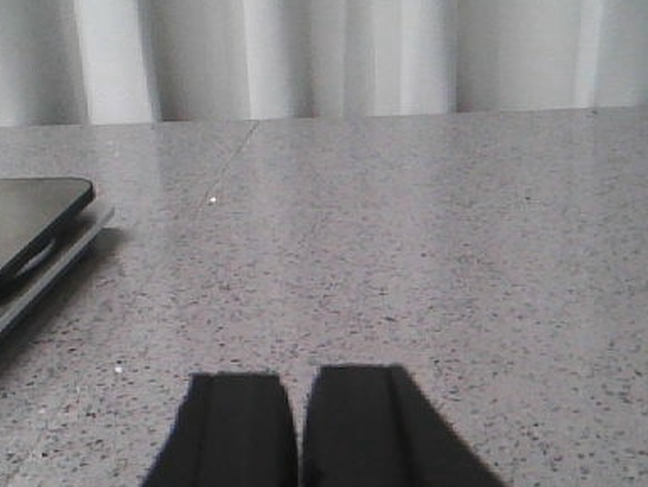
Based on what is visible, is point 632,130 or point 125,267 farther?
point 632,130

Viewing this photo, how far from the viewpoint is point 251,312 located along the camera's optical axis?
38.4 centimetres

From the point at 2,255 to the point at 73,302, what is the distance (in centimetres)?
4.5

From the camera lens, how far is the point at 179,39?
72.0cm

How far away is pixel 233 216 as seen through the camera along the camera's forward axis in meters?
0.501

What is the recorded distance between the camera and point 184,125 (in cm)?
72.0

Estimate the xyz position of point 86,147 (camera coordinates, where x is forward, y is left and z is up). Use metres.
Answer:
(0.665, 0.194, 0.078)

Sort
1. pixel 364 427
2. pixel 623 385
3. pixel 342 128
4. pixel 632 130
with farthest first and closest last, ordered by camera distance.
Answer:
pixel 342 128
pixel 632 130
pixel 623 385
pixel 364 427

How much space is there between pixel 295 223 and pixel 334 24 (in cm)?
27.6

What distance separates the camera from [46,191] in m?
0.450

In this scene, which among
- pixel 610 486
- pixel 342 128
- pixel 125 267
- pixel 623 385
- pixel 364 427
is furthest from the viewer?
pixel 342 128

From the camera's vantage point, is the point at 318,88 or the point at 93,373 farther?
the point at 318,88

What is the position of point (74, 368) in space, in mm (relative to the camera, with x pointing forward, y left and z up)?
(345, 104, -52)

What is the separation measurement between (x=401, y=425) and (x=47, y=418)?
250 millimetres

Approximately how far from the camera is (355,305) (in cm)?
38.7

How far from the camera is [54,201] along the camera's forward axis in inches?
17.14

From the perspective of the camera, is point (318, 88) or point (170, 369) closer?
point (170, 369)

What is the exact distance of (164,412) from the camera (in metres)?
0.314

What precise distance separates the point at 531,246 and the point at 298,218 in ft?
0.441

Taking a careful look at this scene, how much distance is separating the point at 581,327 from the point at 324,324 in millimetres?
109

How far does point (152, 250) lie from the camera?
460 millimetres

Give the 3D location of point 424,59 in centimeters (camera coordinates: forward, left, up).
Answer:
(68.9, -8.4, 15.3)

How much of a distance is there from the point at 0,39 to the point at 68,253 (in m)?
0.383
